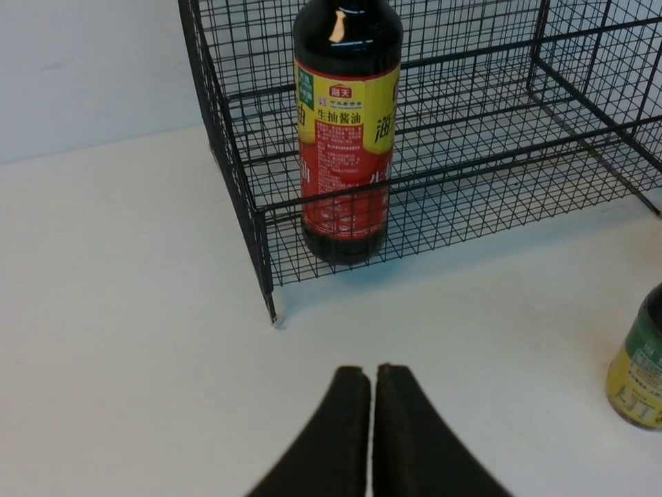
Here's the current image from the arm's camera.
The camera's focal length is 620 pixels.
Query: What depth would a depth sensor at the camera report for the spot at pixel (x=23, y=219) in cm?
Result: 55.2
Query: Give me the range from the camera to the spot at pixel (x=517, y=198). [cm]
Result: 56.9
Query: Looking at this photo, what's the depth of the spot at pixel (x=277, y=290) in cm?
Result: 49.2
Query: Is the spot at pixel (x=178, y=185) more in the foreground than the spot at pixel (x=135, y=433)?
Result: No
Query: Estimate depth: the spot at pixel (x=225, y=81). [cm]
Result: 60.8
